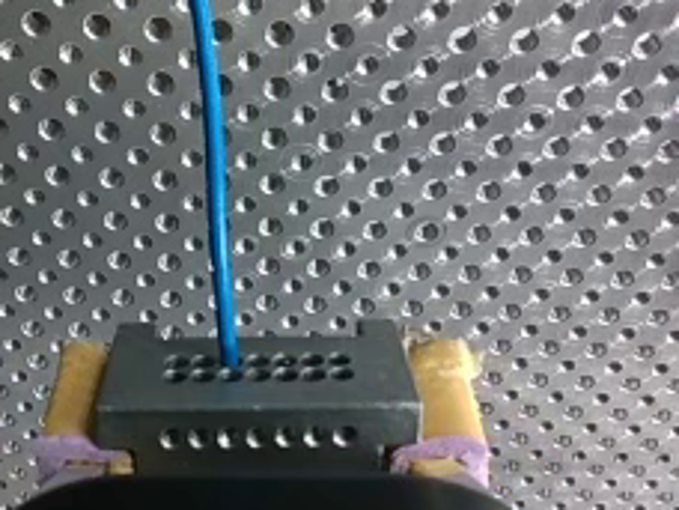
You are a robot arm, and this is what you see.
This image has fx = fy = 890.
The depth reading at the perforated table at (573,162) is 13.1 inches.
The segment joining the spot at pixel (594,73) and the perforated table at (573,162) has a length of 1.4 inches.
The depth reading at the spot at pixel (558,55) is 12.0 inches.
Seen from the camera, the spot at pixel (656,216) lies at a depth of 13.7 inches.
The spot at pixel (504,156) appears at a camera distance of 12.9 inches.
